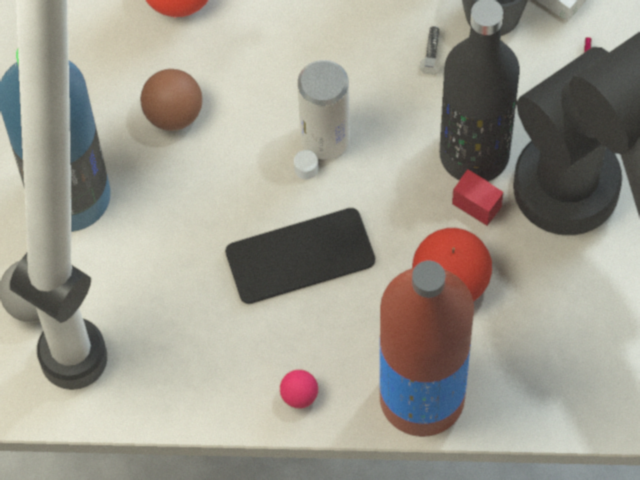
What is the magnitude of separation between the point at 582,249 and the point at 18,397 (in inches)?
23.88

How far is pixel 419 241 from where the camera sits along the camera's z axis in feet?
8.23

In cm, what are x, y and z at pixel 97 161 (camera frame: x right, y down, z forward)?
(-22.7, -8.0, 243.6)

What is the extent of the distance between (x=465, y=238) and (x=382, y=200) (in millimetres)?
134

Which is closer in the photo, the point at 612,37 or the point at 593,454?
the point at 593,454

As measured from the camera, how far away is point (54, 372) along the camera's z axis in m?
2.42

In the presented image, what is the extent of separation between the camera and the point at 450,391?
2.32 m

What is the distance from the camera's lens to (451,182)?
8.324 feet

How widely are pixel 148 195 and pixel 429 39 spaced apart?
0.35 m

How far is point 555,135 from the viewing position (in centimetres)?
232.5

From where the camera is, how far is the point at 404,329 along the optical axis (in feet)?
7.22

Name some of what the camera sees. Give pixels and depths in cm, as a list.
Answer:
- bottle [424, 349]: 220.6 cm
- can [324, 109]: 244.0 cm

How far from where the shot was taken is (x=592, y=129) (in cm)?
223.2

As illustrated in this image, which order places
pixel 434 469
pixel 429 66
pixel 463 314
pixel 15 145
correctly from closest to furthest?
1. pixel 463 314
2. pixel 15 145
3. pixel 429 66
4. pixel 434 469

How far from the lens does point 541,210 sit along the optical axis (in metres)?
2.48

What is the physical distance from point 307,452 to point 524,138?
420mm

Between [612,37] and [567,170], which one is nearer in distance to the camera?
[567,170]

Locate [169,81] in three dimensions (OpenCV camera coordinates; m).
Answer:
(-0.159, -0.167, 2.519)
